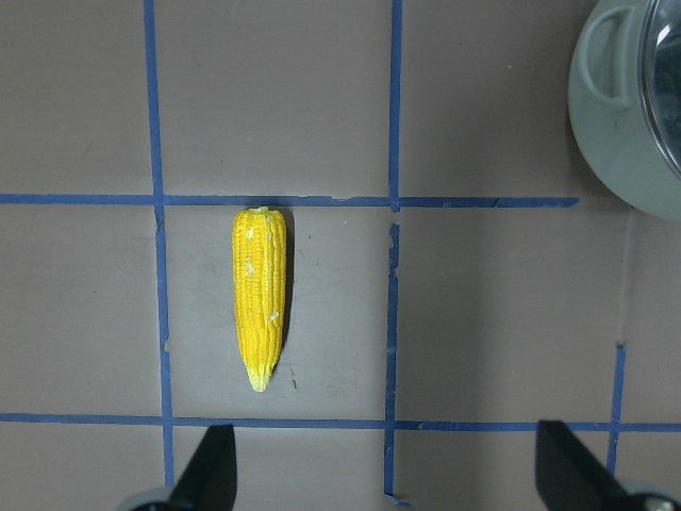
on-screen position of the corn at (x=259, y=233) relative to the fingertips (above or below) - above
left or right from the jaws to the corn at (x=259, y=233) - left
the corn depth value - 45.4 cm
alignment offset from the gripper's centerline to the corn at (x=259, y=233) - left: 9.2 cm and up: 4.6 cm
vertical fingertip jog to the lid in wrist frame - up: 18.9 cm
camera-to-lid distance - 34.3 cm
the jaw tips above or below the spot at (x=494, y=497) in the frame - above
